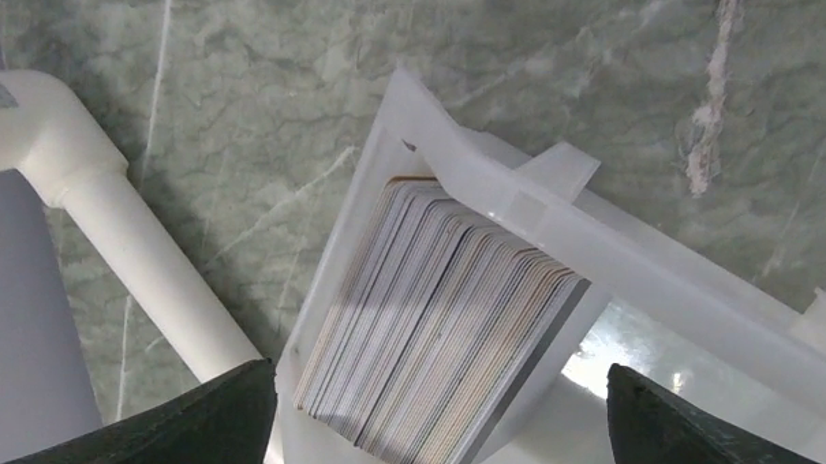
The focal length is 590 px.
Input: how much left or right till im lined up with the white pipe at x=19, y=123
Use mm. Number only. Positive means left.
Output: 150
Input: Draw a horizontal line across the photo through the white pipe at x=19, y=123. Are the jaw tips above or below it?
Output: below
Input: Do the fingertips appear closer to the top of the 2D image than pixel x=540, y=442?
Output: yes
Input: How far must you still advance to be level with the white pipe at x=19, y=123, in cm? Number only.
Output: 9.6
